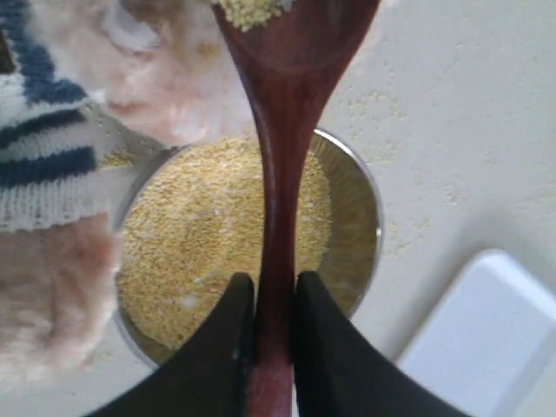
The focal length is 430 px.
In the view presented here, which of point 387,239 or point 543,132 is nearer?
point 387,239

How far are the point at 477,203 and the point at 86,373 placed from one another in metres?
0.302

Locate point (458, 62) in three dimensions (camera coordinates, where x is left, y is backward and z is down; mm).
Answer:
(-125, -296, -88)

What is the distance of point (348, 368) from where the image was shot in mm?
73

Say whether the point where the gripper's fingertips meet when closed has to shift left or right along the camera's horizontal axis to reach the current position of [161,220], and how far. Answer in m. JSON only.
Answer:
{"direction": "left", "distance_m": 0.052}

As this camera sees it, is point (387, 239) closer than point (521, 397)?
Yes

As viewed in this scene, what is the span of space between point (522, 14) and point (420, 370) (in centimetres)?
29.2

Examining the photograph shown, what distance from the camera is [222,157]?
8.02 inches

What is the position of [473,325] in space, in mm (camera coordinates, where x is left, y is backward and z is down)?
(-174, -382, 120)

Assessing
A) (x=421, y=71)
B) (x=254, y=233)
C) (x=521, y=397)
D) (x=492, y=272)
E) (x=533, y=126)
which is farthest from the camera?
(x=521, y=397)

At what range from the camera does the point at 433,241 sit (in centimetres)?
33.6

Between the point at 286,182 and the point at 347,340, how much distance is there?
0.037 m

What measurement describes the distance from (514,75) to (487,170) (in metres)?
0.073

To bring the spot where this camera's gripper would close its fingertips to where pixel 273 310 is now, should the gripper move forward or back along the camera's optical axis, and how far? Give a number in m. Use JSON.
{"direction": "back", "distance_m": 0.019}

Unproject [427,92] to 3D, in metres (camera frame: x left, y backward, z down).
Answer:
(-0.103, -0.293, -0.067)

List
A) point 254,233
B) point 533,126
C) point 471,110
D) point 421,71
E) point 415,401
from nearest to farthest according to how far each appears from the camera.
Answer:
1. point 415,401
2. point 254,233
3. point 421,71
4. point 471,110
5. point 533,126

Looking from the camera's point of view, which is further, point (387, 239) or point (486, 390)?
point (486, 390)

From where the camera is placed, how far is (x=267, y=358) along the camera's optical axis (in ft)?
0.332

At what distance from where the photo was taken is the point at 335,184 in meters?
0.233

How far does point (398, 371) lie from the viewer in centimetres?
7.4

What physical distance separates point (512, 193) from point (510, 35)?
0.412 ft

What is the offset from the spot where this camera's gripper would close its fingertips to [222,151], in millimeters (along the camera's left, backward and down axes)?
(24, -82, -50)

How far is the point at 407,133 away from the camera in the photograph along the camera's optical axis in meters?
0.296

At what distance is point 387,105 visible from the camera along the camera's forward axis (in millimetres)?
283

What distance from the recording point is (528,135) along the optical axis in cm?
34.3

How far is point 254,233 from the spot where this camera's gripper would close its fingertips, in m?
0.109

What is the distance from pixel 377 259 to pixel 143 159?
0.449ft
